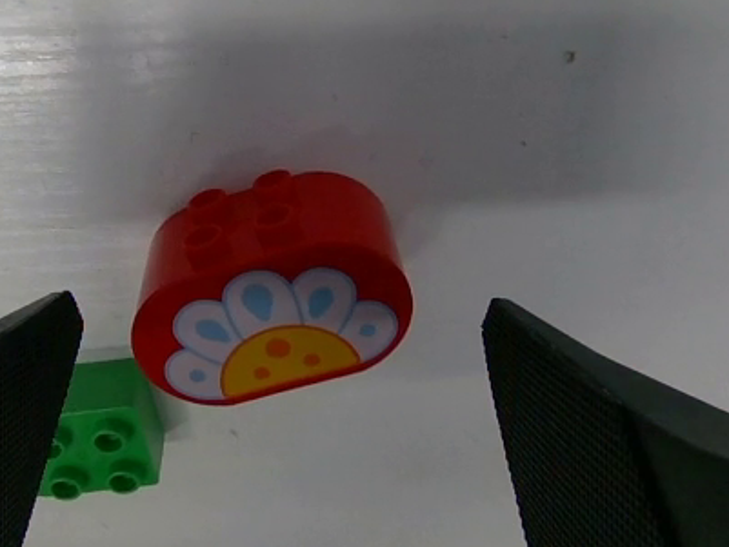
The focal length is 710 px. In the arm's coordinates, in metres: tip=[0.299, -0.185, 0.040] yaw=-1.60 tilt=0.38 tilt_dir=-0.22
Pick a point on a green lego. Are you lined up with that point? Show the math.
Green lego: pixel (109, 437)
Where the gripper would land: (277, 300)
Gap right in the picture ≈ -0.045 m
Gap up in the picture ≈ -0.053 m
Picture right, in the arm's axes = (cos(yaw), sin(yaw)) = (cos(-1.60), sin(-1.60)) = (-0.029, -1.000)
Picture up, in the arm's axes = (-sin(yaw), cos(yaw)) = (1.000, -0.029)
Move = gap right × picture right + gap up × picture up = -0.045 × (-0.029, -1.000) + (-0.053) × (1.000, -0.029) = (-0.052, 0.047) m
Goal = tip + move = (0.299, -0.185) + (-0.052, 0.047) = (0.247, -0.138) m
Distance to move = √((-0.052)² + 0.047²) = 0.070 m
Lined up (within 0.02 m)? 0.070 ≥ 0.02, so no
